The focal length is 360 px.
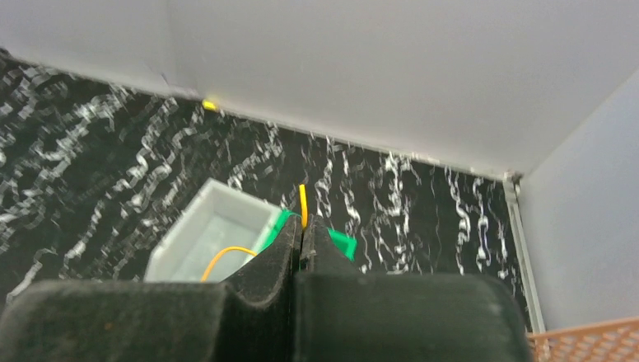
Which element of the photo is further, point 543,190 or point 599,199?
point 543,190

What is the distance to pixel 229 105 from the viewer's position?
2.490 feet

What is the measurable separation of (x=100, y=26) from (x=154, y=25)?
115 millimetres

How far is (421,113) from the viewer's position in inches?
27.94

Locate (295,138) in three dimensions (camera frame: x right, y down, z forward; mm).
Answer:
(-50, -87, 739)

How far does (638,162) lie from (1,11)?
1.142 meters

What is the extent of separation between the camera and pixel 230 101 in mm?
759

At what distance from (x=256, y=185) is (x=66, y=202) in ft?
0.985

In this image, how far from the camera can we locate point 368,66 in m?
0.652

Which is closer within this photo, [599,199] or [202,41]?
[599,199]

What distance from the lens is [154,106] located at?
0.725 m

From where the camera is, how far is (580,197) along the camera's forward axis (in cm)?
61.6

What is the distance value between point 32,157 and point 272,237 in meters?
0.448

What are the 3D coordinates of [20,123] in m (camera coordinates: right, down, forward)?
(-0.537, -0.104, 0.641)

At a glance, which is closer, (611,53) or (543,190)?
(611,53)

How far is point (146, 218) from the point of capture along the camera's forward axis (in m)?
0.572

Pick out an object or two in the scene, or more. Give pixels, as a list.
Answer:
- cable [303,200]

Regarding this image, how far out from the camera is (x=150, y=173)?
0.624 m
